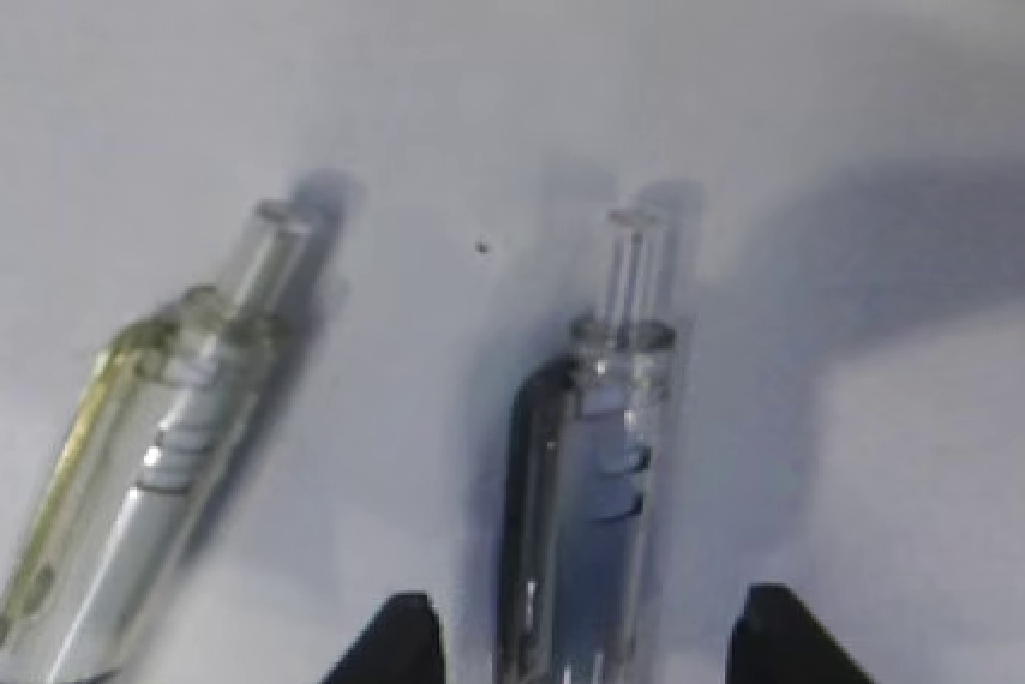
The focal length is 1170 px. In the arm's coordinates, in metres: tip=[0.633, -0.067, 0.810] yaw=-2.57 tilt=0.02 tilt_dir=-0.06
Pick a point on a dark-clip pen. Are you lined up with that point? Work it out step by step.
Dark-clip pen: at (579, 594)
Spot straight below the gripper: (576, 611)
Gap right in the image ≈ 0.000 m
Gap up in the image ≈ 0.001 m
Image right, in the arm's axes = (cos(yaw), sin(yaw)) = (cos(-2.57), sin(-2.57)) = (-0.841, -0.541)
Image up, in the arm's axes = (-sin(yaw), cos(yaw)) = (0.541, -0.841)
Move = gap right · image right + gap up · image up = 0.000 · (-0.841, -0.541) + 0.001 · (0.541, -0.841) = (0.001, -0.001) m
New position = tip + move = (0.633, -0.067) + (0.001, -0.001) = (0.634, -0.068) m
Distance to move = √(0.001² + (-0.001)²) = 0.001 m
Lined up (within 0.02 m)? 0.001 < 0.02, so yes
